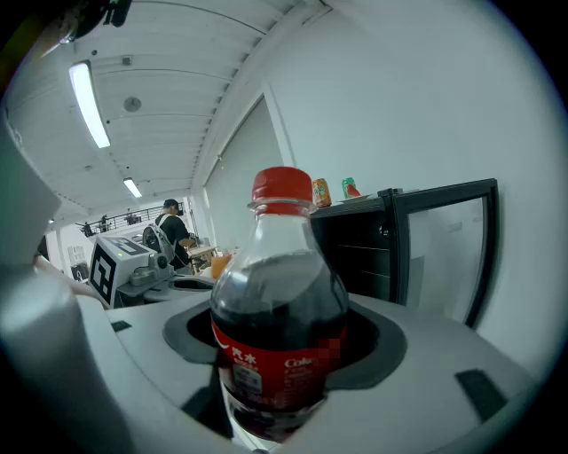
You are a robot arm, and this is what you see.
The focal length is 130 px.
- closer one (pixel x=287, y=156, pixel x=212, y=156): pixel x=287, y=156
- closer one (pixel x=180, y=196, the cola bottle near x=279, y=328): cola bottle near x=279, y=328
- closer one (pixel x=169, y=281, pixel x=177, y=195): pixel x=169, y=281
- closer one (pixel x=305, y=197, pixel x=231, y=229): pixel x=305, y=197
